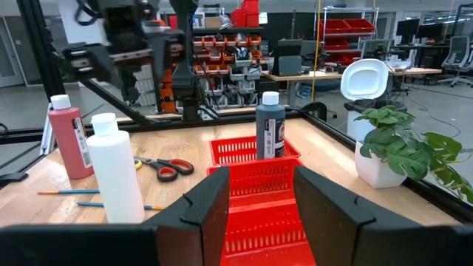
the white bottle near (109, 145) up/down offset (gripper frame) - Down: 58 millimetres.
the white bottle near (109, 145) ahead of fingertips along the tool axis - 169 millimetres.
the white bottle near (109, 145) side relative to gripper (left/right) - Left.
